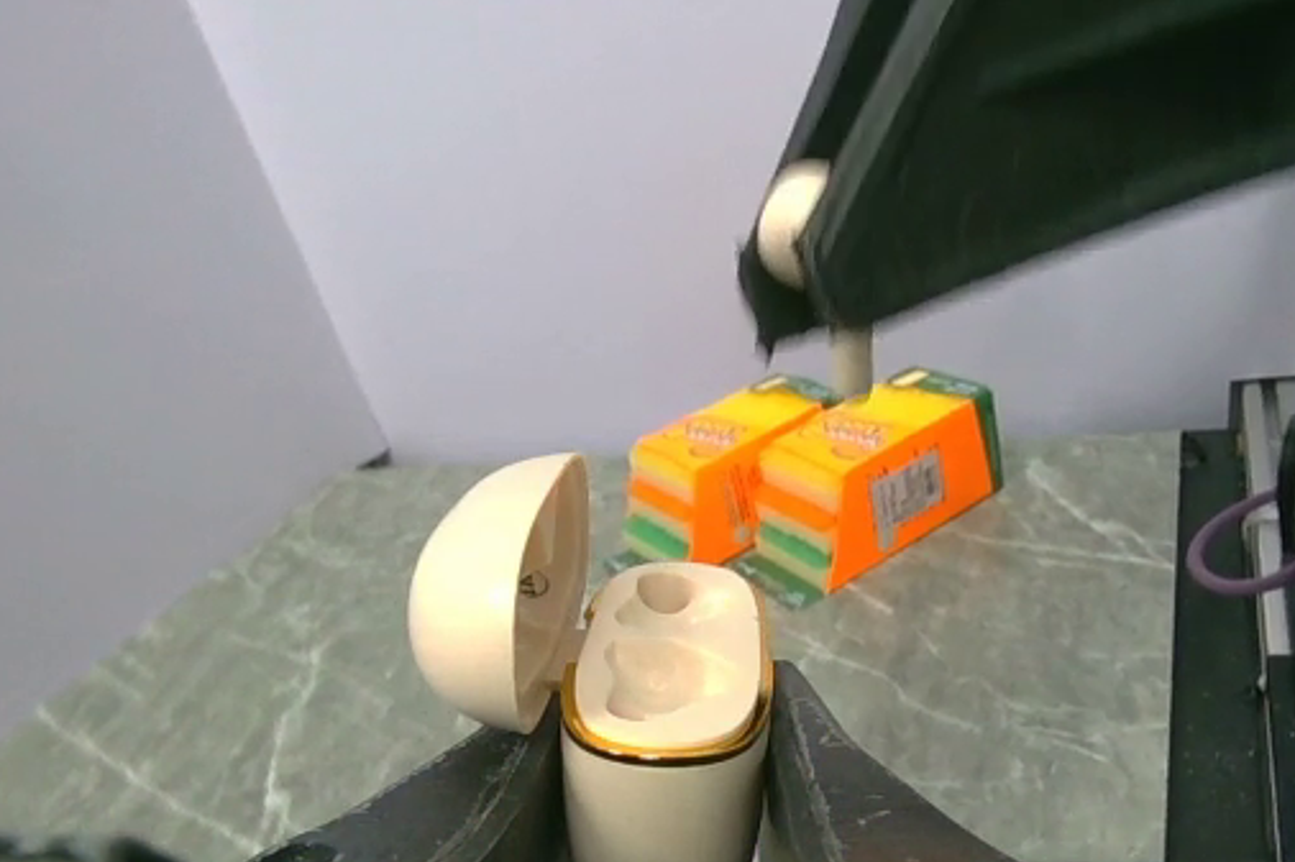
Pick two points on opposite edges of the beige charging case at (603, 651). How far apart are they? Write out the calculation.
Real size ≈ 5.1 cm
Edge pixels: (480, 481), (751, 857)
Size in the image = √((751 - 480)² + (857 - 481)²) = 463 px
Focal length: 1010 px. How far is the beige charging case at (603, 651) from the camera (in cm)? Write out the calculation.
Depth = focal length × real size / size in the image = 1010 × 5.1 / 463 = 11.1 cm
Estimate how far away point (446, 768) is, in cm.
9.9
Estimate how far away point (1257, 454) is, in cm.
57.3
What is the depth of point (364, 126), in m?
0.754
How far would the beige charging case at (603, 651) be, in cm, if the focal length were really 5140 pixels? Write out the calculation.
Depth = focal length × real size / size in the image = 5140 × 5.1 / 463 = 56.6 cm
